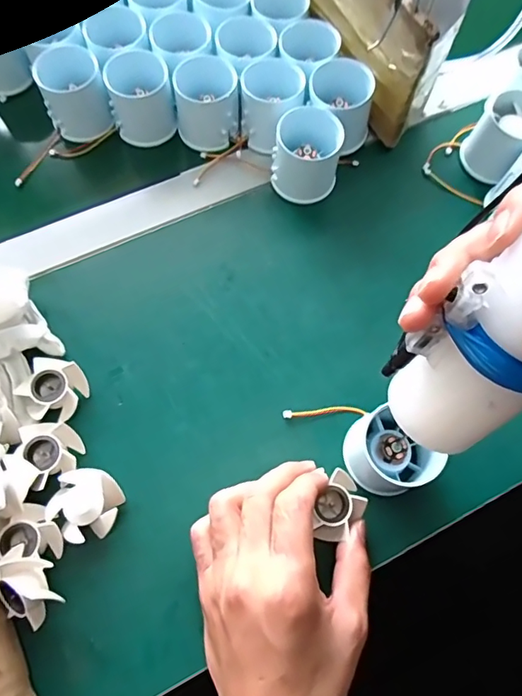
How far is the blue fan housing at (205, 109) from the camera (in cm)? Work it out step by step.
Endpoints: (204, 54), (204, 152)
True size ≈ 8.4 cm
Size in the image = 152 - 54 = 98 px
Focal length ≈ 490 px
Distance = focal length · true size / size in the image = 490 · 8.4 / 98 = 42.0 cm
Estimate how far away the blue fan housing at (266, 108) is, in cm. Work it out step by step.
Endpoints: (270, 57), (270, 154)
True size ≈ 8.1 cm
Size in the image = 154 - 57 = 97 px
Distance = focal length · true size / size in the image = 490 · 8.1 / 97 = 40.9 cm
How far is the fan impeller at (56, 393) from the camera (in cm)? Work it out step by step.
Endpoints: (13, 390), (89, 390)
True size ≈ 5.3 cm
Size in the image = 89 - 13 = 76 px
Distance = focal length · true size / size in the image = 490 · 5.3 / 76 = 34.2 cm
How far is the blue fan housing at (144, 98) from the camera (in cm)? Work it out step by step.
Endpoints: (130, 50), (150, 147)
True size ≈ 8.5 cm
Size in the image = √((150 - 130)² + (147 - 50)²) = 99 px
Distance = focal length · true size / size in the image = 490 · 8.5 / 99 = 42.1 cm
